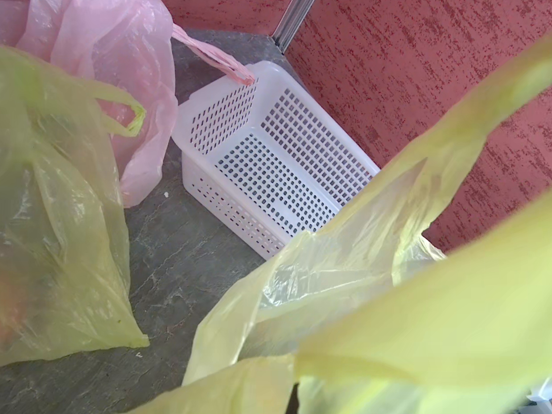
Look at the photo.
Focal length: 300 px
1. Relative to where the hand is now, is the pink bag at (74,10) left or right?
Left
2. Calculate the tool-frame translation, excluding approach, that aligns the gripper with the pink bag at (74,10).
Left 184 mm, up 121 mm
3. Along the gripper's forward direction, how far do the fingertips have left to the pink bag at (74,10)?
About 217 mm
